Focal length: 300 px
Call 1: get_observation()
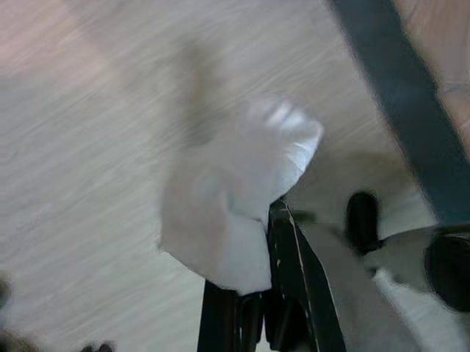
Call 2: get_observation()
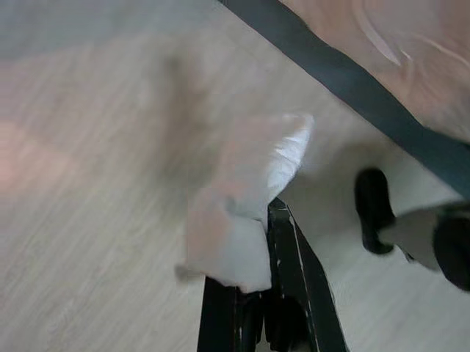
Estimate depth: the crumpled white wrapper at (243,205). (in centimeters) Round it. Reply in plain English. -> Roughly 7 cm from the viewpoint.
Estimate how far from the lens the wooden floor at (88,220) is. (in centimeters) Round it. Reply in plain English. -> 66 cm from the camera.
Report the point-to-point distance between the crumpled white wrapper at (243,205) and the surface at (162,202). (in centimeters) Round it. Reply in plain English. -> ~61 cm
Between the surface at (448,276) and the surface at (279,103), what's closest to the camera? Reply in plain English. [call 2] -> It's the surface at (448,276).
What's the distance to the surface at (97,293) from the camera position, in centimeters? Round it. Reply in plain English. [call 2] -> I'd estimate 68 cm.
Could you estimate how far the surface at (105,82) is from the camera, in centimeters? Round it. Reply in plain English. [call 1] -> Close to 62 cm.
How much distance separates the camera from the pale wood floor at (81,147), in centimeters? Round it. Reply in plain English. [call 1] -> Somewhere near 64 cm.
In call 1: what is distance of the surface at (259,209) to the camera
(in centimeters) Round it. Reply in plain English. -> Somewhere near 8 cm.
